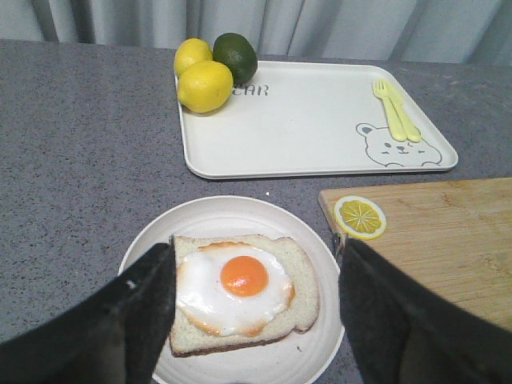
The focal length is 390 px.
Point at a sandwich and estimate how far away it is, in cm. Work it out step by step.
Location: (239, 288)
Endpoints: (242, 235), (244, 347)
Size in pixels = sqrt((244 - 242)^2 + (347 - 235)^2) = 112 px
Physical size: about 10.2 cm
Depth = focal length * physical size / size in pixels = 390 * 10.2 / 112 = 35.5 cm
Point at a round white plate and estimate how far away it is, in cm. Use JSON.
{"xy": [239, 209], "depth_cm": 41.0}
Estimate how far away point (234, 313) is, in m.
0.324
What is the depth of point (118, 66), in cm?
59.7
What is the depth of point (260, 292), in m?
0.340
